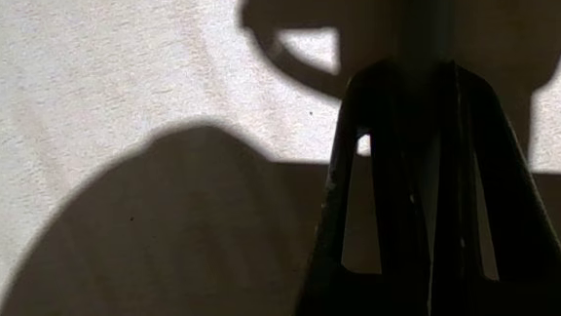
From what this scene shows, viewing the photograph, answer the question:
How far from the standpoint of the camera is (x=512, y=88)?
120mm

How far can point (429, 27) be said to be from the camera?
115 millimetres

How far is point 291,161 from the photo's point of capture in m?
0.127

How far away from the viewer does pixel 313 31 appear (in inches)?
4.70

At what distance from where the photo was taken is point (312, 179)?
12.7cm
